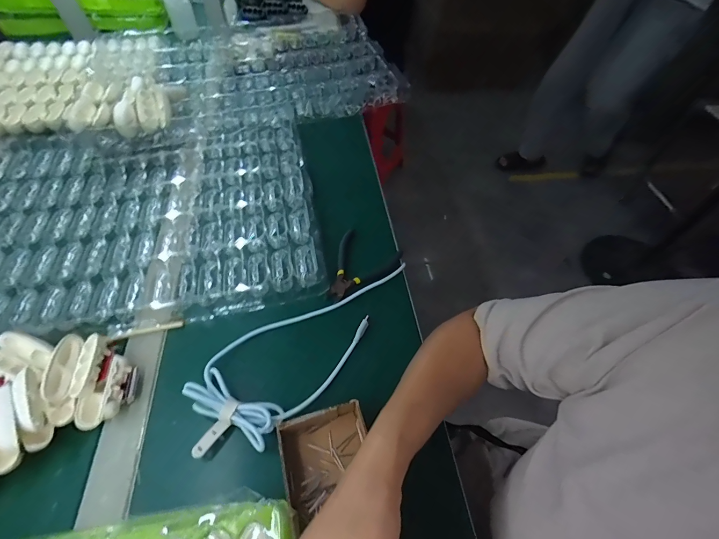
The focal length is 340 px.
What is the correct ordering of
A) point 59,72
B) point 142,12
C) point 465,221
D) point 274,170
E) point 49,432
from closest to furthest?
point 49,432
point 274,170
point 59,72
point 142,12
point 465,221

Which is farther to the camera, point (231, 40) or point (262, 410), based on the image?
point (231, 40)

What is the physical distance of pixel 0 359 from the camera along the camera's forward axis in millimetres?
347

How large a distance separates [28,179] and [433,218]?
143.2 cm

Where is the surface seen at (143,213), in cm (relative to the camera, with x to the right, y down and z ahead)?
(-32.2, -8.3, 50.1)

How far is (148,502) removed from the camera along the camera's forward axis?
29.5 centimetres

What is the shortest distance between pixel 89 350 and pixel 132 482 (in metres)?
0.142

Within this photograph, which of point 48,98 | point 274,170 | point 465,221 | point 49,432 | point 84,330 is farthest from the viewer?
point 465,221

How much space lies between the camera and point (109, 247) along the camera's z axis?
0.464 metres

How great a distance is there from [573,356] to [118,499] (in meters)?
0.389

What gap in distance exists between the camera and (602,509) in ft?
0.660

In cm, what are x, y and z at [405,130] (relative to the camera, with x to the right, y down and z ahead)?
(20.1, -60.8, 146.5)

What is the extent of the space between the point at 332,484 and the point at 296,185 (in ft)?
1.345

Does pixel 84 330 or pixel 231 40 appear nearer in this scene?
pixel 84 330

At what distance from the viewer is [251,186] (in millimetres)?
548

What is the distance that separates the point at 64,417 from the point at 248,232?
286 mm

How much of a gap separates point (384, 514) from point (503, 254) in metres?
1.579

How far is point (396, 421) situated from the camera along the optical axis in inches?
10.26

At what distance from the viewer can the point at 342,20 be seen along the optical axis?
86.7cm

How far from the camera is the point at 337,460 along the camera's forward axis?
0.319 meters

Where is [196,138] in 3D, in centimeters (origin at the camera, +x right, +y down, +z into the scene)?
(-28.5, -23.0, 58.7)

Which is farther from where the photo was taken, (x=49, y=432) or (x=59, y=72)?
(x=59, y=72)

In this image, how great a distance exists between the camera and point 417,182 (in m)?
1.596
